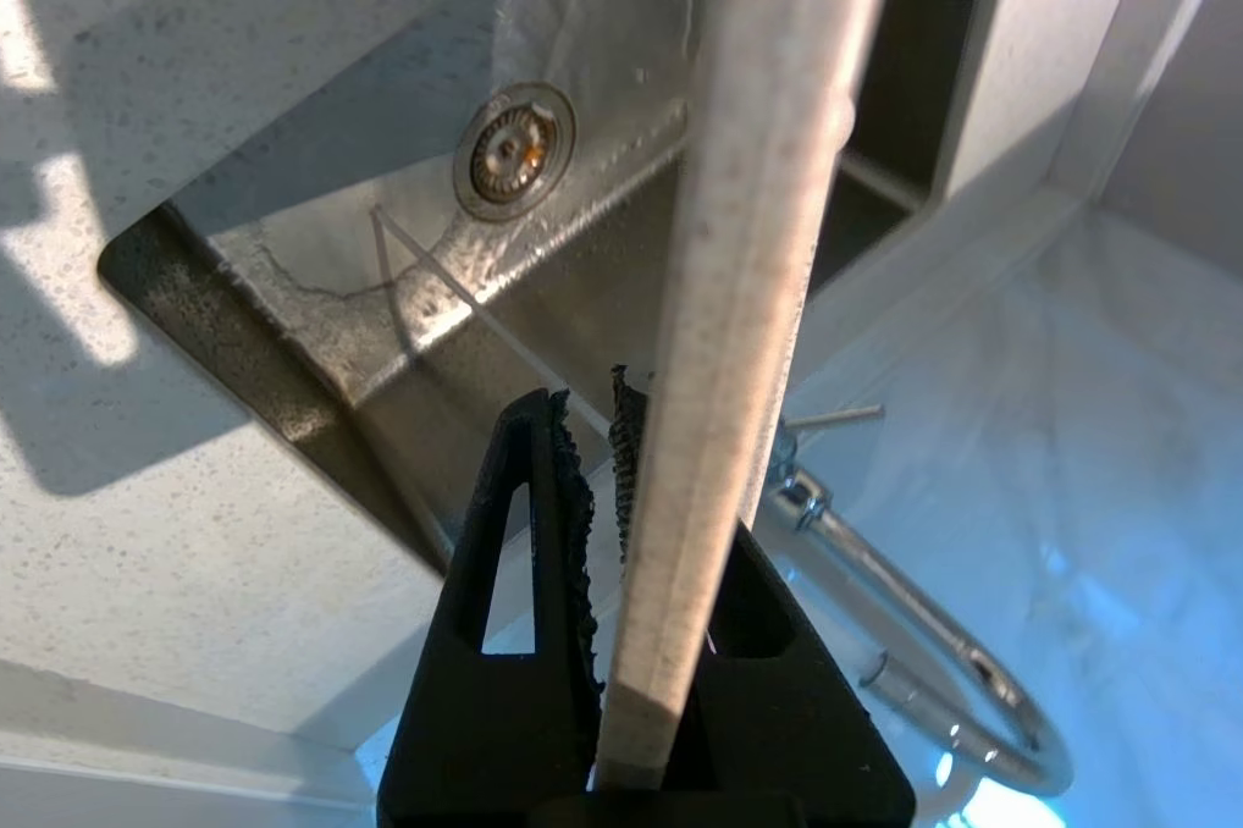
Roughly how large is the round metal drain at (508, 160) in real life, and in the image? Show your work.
Physical size ≈ 11.3 cm
Edges: (475, 215), (552, 89)
Size in pixels = √((552 - 475)² + (215 - 89)²) = 148 px
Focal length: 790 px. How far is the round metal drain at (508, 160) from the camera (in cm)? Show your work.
Distance = focal length × physical size / size in pixels = 790 × 11.3 / 148 = 60.3 cm
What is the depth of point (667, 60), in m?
0.652
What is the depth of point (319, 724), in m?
0.588
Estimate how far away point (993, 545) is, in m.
0.608
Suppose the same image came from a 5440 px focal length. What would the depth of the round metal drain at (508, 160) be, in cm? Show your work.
Distance = focal length × physical size / size in pixels = 5440 × 11.3 / 148 = 415.4 cm
